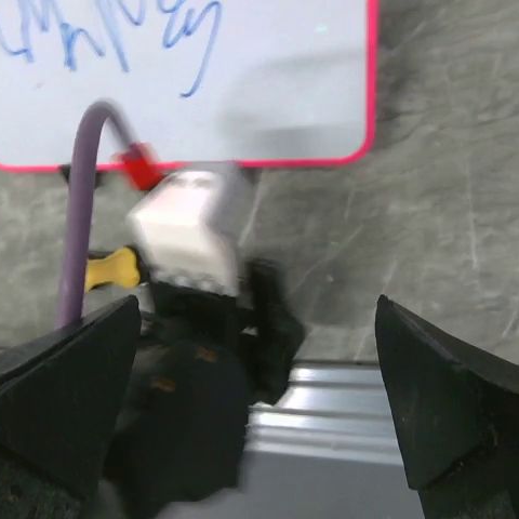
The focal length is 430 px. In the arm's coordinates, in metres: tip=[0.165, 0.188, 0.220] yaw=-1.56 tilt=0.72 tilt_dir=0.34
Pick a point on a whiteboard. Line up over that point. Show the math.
Whiteboard: at (251, 81)
Spot straight below the gripper: (338, 229)
Offset right in the image ≈ -0.052 m
Offset up in the image ≈ 0.107 m
Image right, in the arm's axes = (cos(yaw), sin(yaw)) = (cos(-1.56), sin(-1.56)) = (0.011, -1.000)
Image up, in the arm's axes = (-sin(yaw), cos(yaw)) = (1.000, 0.011)
Move = offset right × image right + offset up × image up = -0.052 × (0.011, -1.000) + 0.107 × (1.000, 0.011) = (0.106, 0.053) m
New position = tip + move = (0.165, 0.188) + (0.106, 0.053) = (0.271, 0.241) m
Distance to move = √(0.106² + 0.053²) = 0.119 m
Lined up already (within 0.02 m)? 0.119 ≥ 0.02, so no
